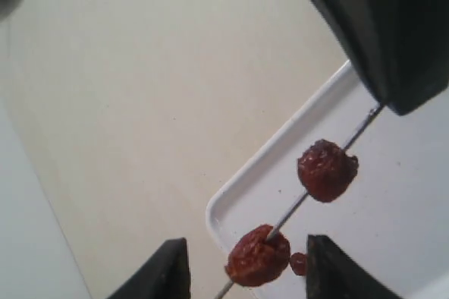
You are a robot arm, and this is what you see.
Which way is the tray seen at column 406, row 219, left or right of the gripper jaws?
Right

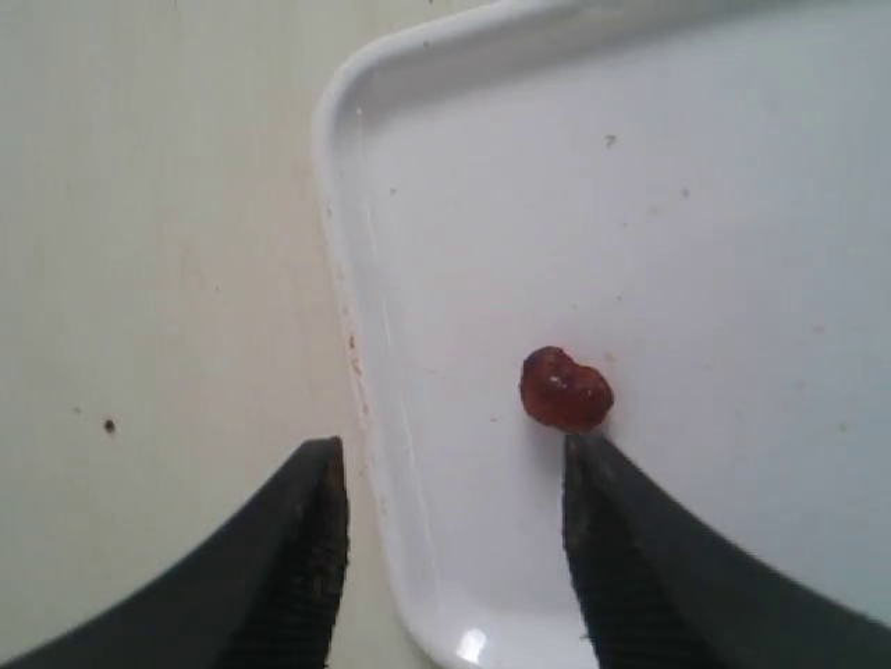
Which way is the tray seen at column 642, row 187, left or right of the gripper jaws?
Right

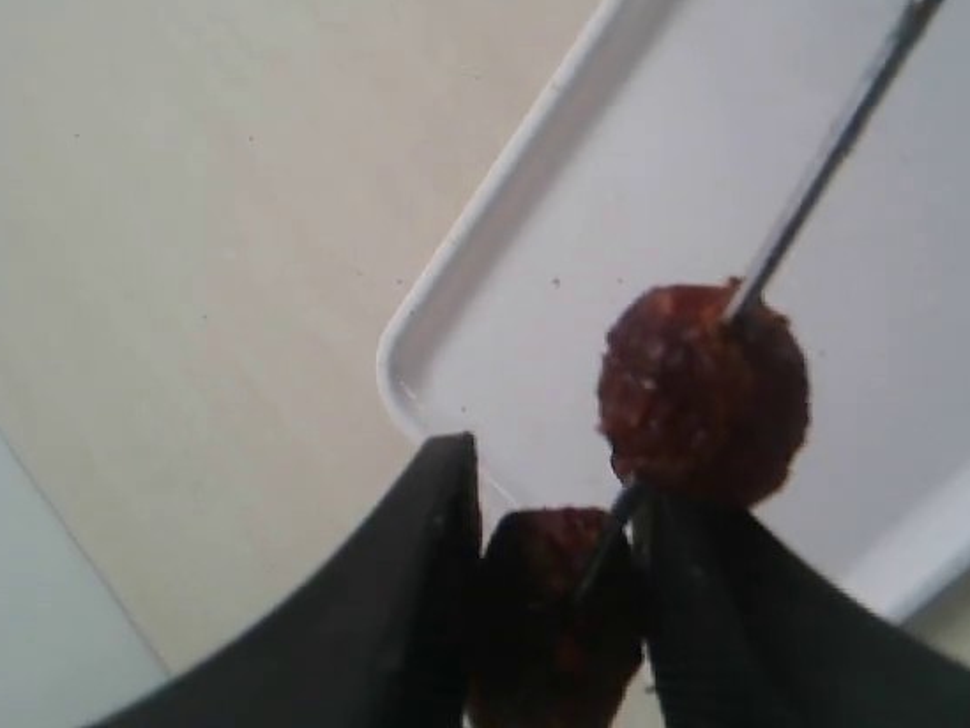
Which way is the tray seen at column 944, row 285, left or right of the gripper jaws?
Right

